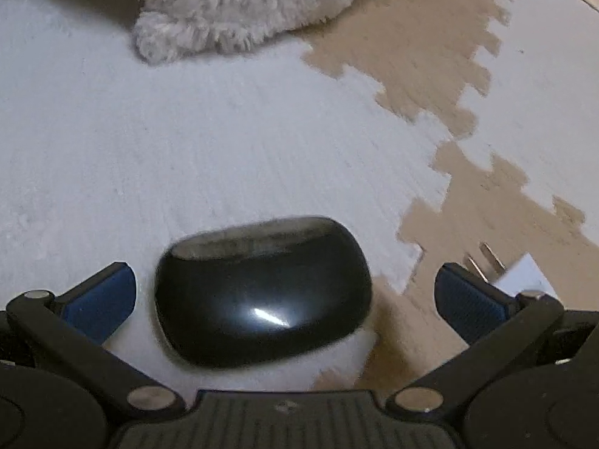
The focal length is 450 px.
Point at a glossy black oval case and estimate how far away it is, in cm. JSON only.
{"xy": [263, 292], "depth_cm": 14.7}
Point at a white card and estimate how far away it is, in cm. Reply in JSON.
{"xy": [522, 276], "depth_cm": 17.2}
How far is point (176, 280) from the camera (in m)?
0.145
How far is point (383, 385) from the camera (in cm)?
16.3
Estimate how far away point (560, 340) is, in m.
0.080
